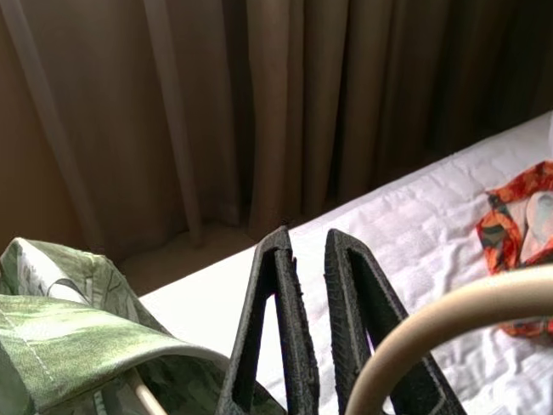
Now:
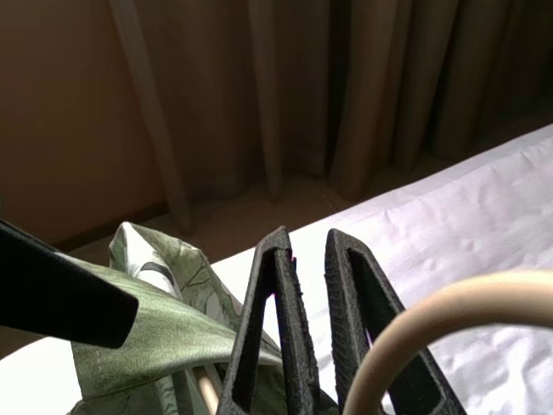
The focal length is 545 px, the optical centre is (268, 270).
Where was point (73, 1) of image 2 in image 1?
[11, 85]
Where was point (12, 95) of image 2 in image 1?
out of view
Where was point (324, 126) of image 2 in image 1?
[242, 182]
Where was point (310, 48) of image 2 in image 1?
[224, 116]
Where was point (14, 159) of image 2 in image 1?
out of view
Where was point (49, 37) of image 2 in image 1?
out of view
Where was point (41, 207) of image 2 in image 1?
out of view
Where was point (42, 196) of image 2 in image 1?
out of view
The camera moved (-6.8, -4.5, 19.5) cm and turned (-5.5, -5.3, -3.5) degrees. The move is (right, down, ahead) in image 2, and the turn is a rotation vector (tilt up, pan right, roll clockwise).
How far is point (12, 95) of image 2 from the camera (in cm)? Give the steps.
In image 1: out of view, so can't triangulate
Depth by eye ≈ 133.4 cm
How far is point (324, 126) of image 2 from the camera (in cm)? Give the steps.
In image 1: (242, 182)
Lens distortion: small
Corrected for the turn = (242, 182) rotated by (5.5, 5.3, 3.5) degrees = (300, 127)
Parallax in x = 300 − 324 = -24 px
Pixels from centre = 300 − 268 = 32 px
Depth = (focal length × move right − pixels from centre × move ahead) / parallax = (545 × (-6.8) − 32 × 19.5) / (-24) = (-3706 − 624) / (-24) = -4330 / (-24) = 180.4 cm
